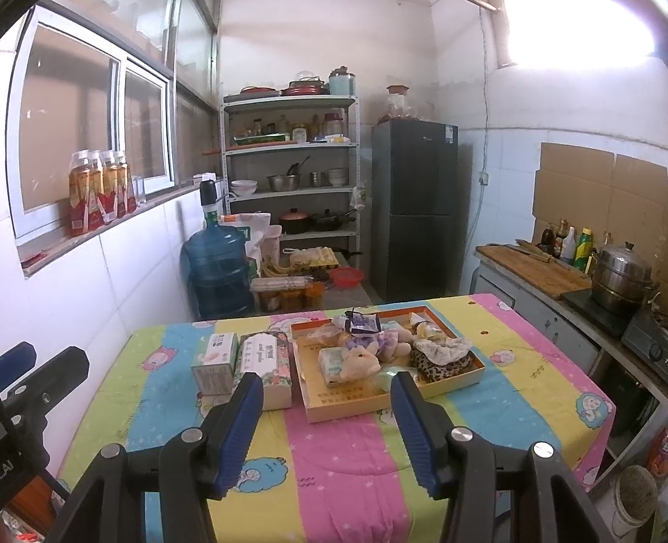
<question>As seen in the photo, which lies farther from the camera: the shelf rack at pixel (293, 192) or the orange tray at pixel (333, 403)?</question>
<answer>the shelf rack</answer>
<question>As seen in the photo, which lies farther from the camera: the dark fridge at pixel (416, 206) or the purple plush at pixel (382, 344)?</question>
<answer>the dark fridge</answer>
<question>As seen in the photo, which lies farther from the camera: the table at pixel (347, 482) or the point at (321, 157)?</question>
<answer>the point at (321, 157)</answer>
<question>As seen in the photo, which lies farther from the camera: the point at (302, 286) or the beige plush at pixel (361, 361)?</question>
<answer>the point at (302, 286)</answer>
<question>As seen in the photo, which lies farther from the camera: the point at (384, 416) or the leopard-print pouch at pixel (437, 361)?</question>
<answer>the leopard-print pouch at pixel (437, 361)</answer>
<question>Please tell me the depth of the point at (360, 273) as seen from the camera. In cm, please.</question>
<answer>approximately 155 cm</answer>
